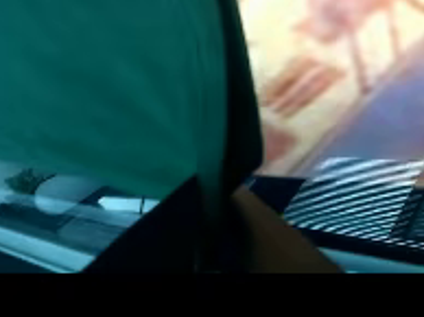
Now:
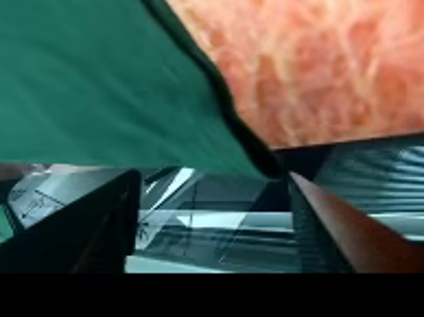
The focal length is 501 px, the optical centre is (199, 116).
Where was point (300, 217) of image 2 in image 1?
on the gripper
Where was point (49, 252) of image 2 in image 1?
on the gripper
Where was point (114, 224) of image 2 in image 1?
on the gripper
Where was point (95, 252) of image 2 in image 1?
on the gripper
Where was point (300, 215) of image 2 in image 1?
on the gripper
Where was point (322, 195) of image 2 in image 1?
on the gripper
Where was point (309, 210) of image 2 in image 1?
on the gripper
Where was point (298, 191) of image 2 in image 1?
on the gripper
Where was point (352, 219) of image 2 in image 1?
on the gripper
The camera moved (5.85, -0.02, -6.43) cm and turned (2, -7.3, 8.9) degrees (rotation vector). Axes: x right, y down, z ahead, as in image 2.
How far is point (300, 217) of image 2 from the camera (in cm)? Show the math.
In image 1: it moves with the camera, so can't triangulate
Depth ≈ 15.1 cm
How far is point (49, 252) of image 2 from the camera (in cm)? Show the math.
In image 1: it moves with the camera, so can't triangulate
Depth ≈ 10.6 cm
